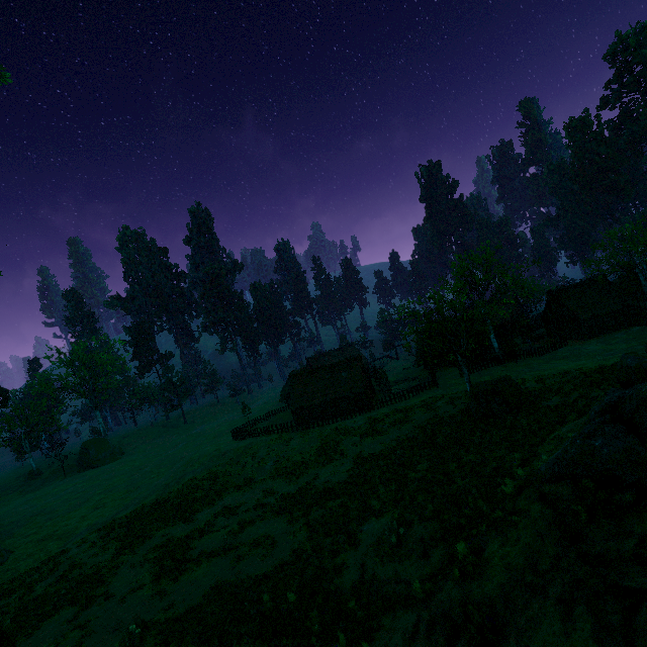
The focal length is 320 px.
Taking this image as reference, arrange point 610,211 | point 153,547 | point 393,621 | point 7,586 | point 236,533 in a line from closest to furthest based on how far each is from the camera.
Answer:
point 393,621 < point 236,533 < point 153,547 < point 7,586 < point 610,211

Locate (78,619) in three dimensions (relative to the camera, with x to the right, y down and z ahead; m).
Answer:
(-12.30, 14.84, 16.23)

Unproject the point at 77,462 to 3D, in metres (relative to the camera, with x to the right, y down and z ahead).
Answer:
(-45.49, 25.69, 59.78)

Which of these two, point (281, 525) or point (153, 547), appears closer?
point (281, 525)

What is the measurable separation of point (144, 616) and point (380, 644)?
43.7ft

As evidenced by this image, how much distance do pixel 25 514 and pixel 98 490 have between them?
8347mm

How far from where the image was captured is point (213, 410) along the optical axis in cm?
7781

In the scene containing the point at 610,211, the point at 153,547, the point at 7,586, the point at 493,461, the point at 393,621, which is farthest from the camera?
the point at 610,211

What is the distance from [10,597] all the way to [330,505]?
23.0 m

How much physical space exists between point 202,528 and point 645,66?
11521cm

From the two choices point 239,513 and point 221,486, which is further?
point 221,486

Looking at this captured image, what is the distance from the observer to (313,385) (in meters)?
52.0

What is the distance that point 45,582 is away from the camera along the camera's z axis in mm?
21469

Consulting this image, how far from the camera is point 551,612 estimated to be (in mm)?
5031

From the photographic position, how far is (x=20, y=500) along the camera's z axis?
161 ft

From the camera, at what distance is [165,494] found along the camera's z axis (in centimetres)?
3256

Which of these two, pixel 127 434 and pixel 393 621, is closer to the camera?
pixel 393 621

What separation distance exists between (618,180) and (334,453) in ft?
302

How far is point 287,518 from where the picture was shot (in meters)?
18.9

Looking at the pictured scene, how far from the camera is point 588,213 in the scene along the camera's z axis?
257 ft

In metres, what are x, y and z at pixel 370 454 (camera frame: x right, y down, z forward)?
(3.77, 10.51, 25.97)

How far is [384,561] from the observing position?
33.9ft

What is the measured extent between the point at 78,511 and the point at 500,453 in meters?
44.4
